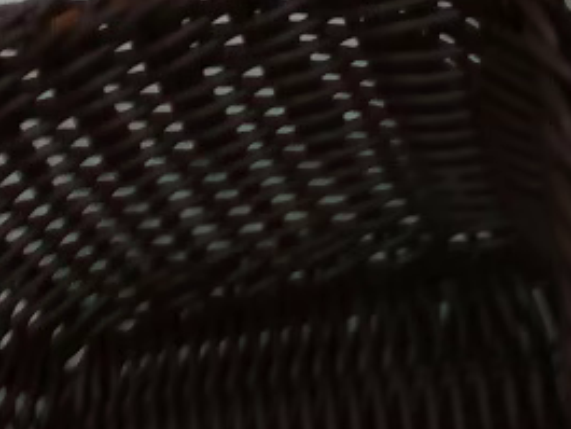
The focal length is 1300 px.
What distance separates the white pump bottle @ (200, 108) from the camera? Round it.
Not in this picture
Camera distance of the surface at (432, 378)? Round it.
34 cm
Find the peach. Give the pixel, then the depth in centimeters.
Not found
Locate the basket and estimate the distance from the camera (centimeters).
(296, 356), 35 cm
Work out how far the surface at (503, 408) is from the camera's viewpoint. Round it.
33 cm
